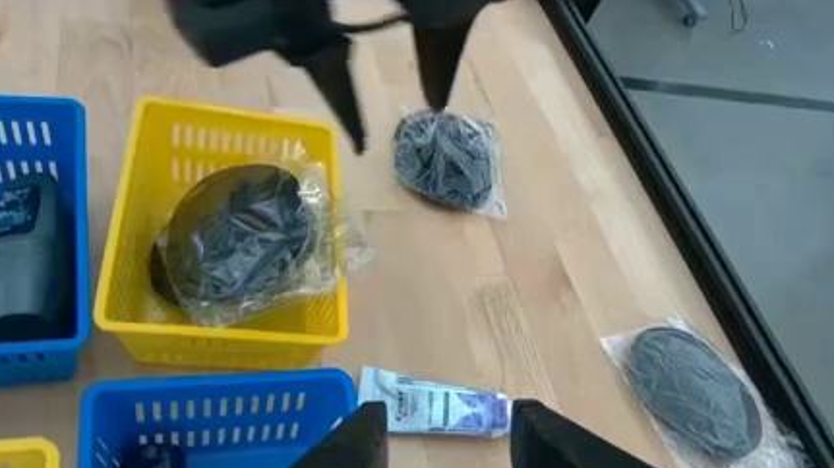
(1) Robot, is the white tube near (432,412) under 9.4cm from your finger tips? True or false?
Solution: False
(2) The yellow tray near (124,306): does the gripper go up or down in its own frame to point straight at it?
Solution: down
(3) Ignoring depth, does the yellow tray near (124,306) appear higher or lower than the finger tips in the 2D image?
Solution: Higher
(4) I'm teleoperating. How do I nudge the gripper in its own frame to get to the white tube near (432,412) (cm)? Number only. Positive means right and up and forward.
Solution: [1.4, -10.9, 20.2]
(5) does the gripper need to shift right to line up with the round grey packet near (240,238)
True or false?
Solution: False
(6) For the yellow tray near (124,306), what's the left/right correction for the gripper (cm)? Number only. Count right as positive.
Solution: -13.7
